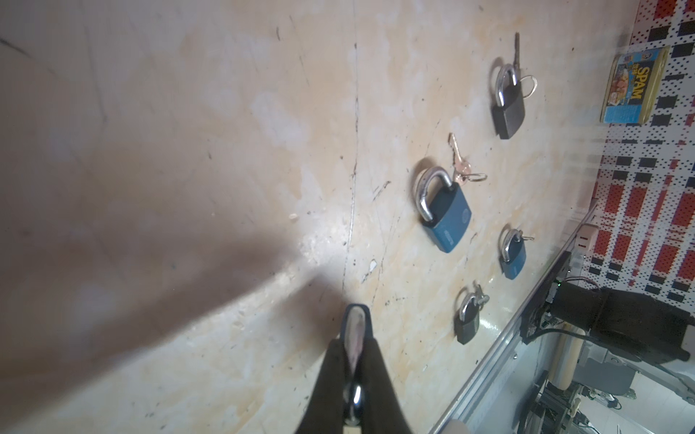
For this image, determine the depth of the padlock located at [468, 326]. Answer: 0.241 m.
Is the spot at [363, 415] located more distant from the camera compared to the spot at [240, 328]? (Y/N) Answer: N.
distance camera the spot at [292, 416] Answer: 0.140 m.
Of the spot at [573, 320] and the spot at [399, 361], which has the smaller depth? Answer: The spot at [399, 361].
